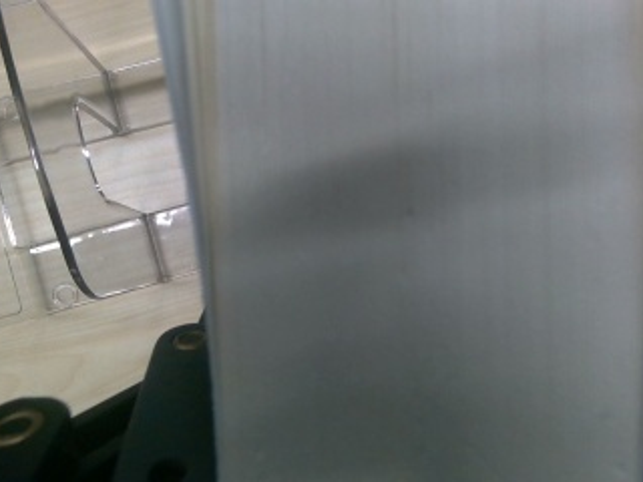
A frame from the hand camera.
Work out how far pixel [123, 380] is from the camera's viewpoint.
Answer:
The camera is 275 mm from pixel [123, 380].
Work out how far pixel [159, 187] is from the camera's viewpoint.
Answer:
The camera is 279 mm from pixel [159, 187].
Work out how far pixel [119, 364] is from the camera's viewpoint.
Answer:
The camera is 275 mm from pixel [119, 364].
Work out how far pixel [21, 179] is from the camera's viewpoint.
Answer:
The camera is 268 mm from pixel [21, 179].
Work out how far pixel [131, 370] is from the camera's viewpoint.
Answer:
The camera is 276 mm from pixel [131, 370].
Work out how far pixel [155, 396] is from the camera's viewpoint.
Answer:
The camera is 67 mm from pixel [155, 396].
